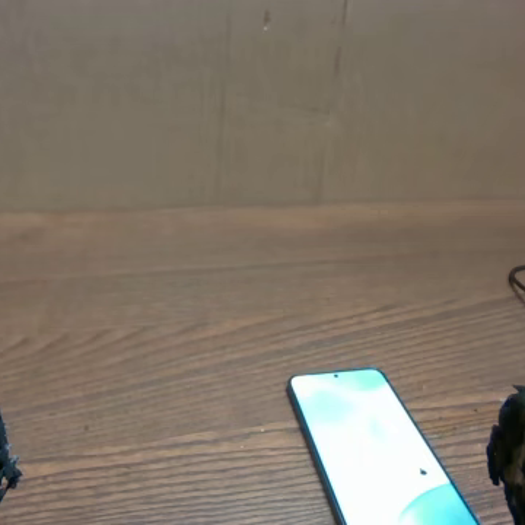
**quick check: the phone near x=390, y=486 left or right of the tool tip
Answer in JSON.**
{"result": "right"}

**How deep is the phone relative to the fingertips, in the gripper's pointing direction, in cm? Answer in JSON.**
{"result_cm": 12.0}

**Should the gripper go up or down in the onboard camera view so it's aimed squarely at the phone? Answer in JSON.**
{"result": "down"}

